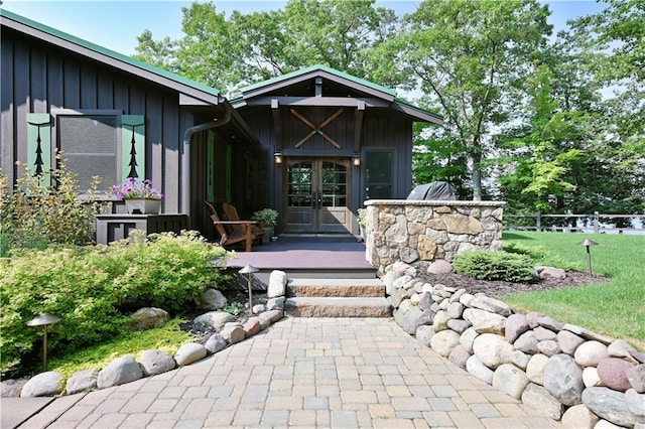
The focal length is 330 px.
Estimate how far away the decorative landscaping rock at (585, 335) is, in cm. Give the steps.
Edge pixels: (563, 325), (611, 343)
Physical size ≈ 31.3 cm
Size in the image = √((611 − 563)² + (343 − 325)²) = 51 px
Distance = focal length × physical size / size in the image = 330 × 31.3 / 51 = 202.5 cm
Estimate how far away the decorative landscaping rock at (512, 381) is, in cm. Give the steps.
Edge pixels: (494, 371), (525, 387)
Physical size ≈ 23.4 cm
Size in the image = √((525 − 494)² + (387 − 371)²) = 35 px
Distance = focal length × physical size / size in the image = 330 × 23.4 / 35 = 220.6 cm
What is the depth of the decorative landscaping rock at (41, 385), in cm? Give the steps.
Edge pixels: (22, 386), (62, 383)
Physical size ≈ 26.2 cm
Size in the image = √((62 − 22)² + (386 − 383)²) = 40 px
Distance = focal length × physical size / size in the image = 330 × 26.2 / 40 = 216.2 cm
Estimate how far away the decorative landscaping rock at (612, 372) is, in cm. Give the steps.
Edge pixels: (596, 366), (632, 366)
Physical size ≈ 18.9 cm
Size in the image = 632 − 596 = 36 px
Distance = focal length × physical size / size in the image = 330 × 18.9 / 36 = 173.2 cm
